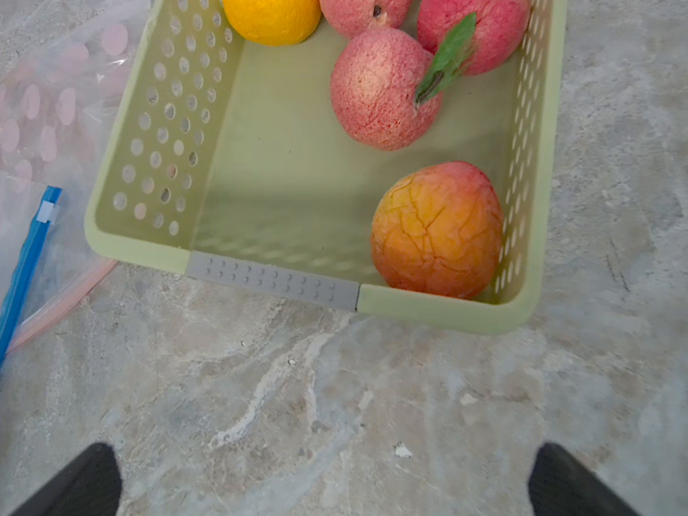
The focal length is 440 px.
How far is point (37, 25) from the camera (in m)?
0.410
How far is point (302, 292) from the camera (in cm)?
19.0
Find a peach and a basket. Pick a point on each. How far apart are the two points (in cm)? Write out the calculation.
Peach: pixel (439, 227), depth ≈ 20.7 cm
Basket: pixel (149, 100), depth ≈ 25.5 cm
Gap in the image plane ≈ 17.0 cm
Depth gap = 25.5 - 20.7 = 4.8 cm
Straight-line distance = √(gap in the image plane² + depth gap²) = √(17.0² + 4.8²) = 17.7 cm
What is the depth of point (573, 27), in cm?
28.3
